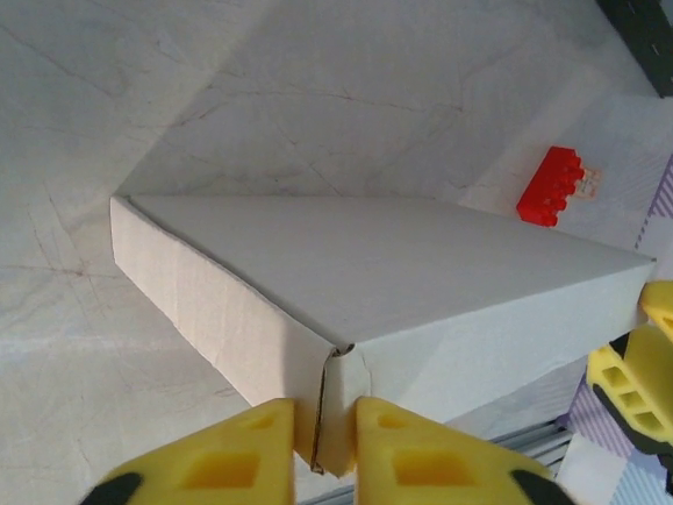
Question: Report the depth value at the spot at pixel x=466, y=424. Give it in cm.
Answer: 45 cm from the camera.

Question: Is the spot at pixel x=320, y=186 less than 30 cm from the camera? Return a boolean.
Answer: true

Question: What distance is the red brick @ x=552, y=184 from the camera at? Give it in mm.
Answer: Looks like 373 mm.

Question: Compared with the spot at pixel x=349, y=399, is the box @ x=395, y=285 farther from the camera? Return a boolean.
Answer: true

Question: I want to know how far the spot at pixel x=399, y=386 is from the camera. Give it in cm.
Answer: About 10 cm from the camera.

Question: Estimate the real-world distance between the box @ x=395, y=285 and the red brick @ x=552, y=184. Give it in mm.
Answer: Estimated: 306 mm.

